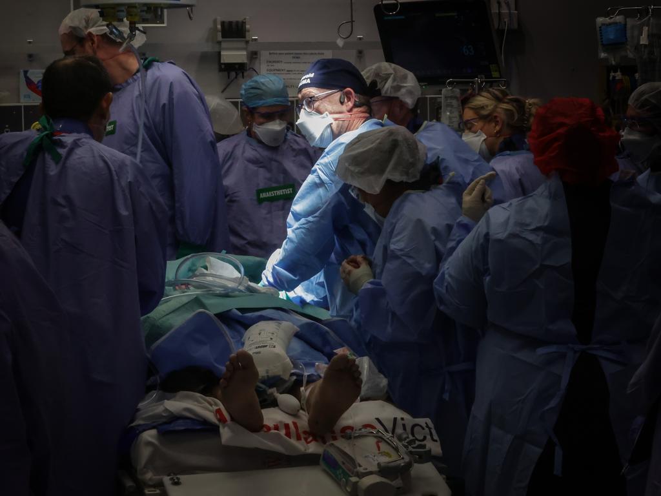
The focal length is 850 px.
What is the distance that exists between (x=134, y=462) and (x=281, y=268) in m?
1.47

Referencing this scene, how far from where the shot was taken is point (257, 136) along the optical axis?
175 inches

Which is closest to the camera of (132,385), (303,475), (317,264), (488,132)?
(303,475)

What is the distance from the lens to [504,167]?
3582mm

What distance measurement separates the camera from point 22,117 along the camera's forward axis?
5.06 meters

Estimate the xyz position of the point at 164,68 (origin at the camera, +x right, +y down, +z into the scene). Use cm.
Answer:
(-71, -76, 360)

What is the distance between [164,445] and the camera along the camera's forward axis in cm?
212

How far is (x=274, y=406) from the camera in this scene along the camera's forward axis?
2.38 meters

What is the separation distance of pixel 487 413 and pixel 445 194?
84 cm

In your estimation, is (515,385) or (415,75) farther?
(415,75)

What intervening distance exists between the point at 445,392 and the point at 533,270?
718 mm

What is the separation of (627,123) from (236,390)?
2.81 meters

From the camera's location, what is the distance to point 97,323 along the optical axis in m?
2.29

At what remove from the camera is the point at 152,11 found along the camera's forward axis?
3.03m

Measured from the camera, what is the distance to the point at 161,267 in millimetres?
2547

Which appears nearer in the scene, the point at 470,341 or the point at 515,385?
the point at 515,385

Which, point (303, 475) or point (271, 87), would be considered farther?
point (271, 87)

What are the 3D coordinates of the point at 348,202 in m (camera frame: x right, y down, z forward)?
(0.07, -0.19, 3.49)

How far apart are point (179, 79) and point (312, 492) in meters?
2.16

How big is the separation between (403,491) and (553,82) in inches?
179

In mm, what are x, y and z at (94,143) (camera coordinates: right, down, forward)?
(-680, -300, 2436)

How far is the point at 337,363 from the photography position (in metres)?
2.14

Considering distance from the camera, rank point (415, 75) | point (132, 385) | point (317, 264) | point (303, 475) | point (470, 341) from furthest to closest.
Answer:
1. point (415, 75)
2. point (317, 264)
3. point (470, 341)
4. point (132, 385)
5. point (303, 475)
